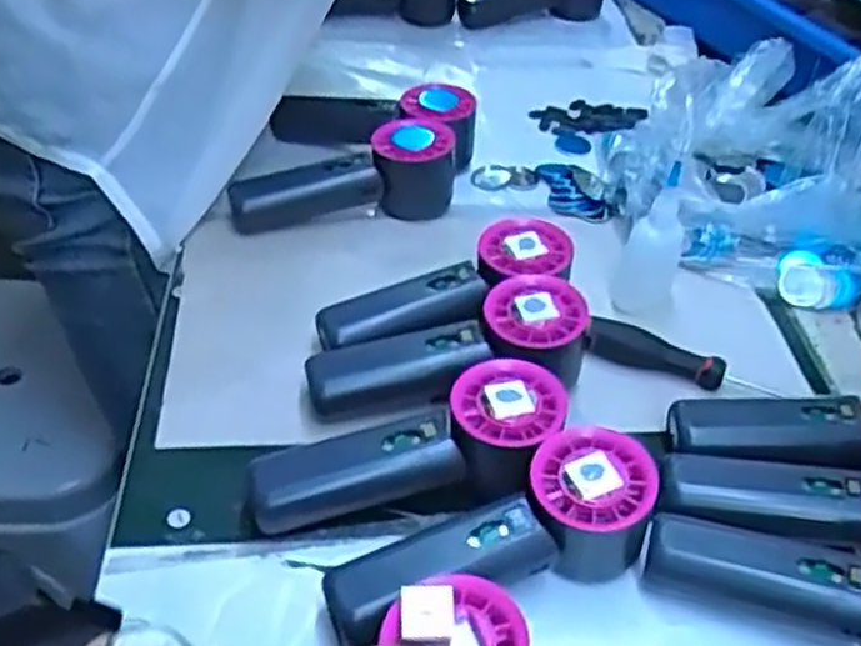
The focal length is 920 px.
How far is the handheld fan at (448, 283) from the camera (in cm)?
54.5
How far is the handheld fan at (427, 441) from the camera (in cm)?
44.6
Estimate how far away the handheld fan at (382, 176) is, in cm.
63.9
